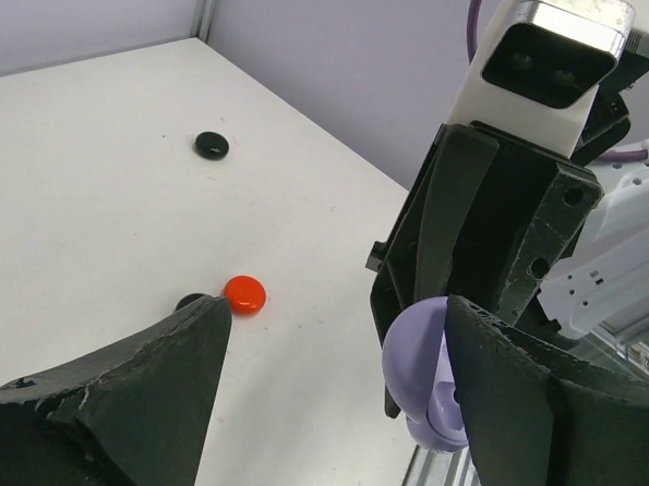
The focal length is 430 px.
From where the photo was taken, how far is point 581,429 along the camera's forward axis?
0.06 m

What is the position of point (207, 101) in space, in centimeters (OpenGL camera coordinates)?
(-19.6, 23.7, -72.7)

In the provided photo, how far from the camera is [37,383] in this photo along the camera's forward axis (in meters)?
0.07

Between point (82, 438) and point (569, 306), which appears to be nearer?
point (82, 438)

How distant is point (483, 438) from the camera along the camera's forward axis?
0.11 metres

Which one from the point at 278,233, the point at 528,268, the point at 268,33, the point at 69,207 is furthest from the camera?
the point at 268,33

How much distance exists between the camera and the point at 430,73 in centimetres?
72.2

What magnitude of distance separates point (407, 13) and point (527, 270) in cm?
64.2

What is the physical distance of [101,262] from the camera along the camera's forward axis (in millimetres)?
460

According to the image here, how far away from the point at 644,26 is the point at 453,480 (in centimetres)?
46.0

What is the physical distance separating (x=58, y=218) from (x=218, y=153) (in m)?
0.24

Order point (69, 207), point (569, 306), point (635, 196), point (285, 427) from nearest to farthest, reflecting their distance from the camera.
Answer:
point (635, 196)
point (285, 427)
point (569, 306)
point (69, 207)

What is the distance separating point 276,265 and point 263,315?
0.265 feet

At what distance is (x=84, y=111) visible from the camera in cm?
59.5

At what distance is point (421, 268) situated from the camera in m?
0.18

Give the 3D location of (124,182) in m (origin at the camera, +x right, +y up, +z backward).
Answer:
(-0.251, 0.076, -0.543)

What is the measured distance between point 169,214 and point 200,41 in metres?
0.47

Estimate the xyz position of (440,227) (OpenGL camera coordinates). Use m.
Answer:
(0.050, 0.007, -0.183)

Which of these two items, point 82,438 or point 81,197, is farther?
point 81,197

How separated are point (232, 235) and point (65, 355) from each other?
23.5 cm

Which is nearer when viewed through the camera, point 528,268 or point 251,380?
point 528,268

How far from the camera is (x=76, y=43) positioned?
0.67 m

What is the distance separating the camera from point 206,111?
0.71 metres
